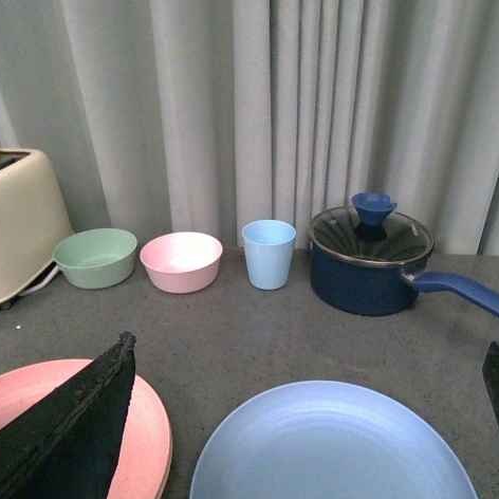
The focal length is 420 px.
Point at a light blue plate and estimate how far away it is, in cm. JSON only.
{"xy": [333, 449], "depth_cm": 38.1}
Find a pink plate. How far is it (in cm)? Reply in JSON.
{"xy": [149, 423], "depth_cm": 37.4}
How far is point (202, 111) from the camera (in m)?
0.61
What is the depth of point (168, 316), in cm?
54.9
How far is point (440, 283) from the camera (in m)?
0.48
